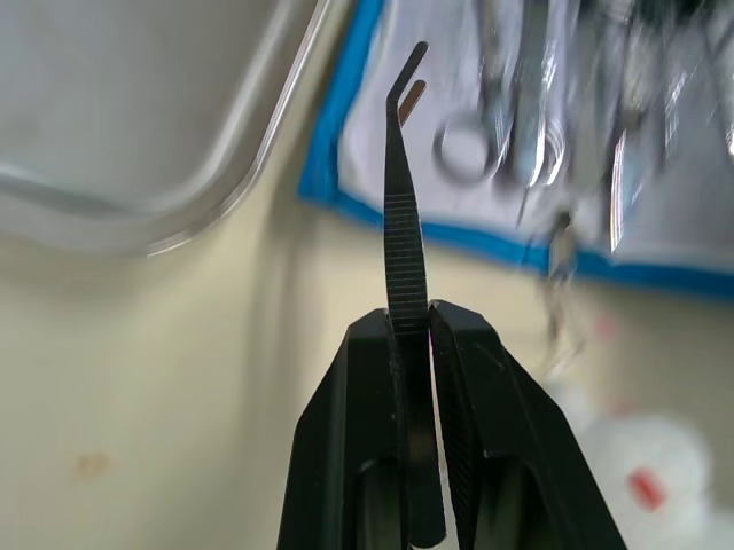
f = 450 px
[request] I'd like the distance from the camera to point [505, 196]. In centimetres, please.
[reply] 16.5cm.
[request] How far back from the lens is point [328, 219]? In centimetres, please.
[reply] 16.8cm.
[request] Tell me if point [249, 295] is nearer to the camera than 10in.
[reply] Yes.
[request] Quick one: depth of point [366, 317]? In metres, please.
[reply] 0.090m.
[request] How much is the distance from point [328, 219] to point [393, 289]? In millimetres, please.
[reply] 78mm.
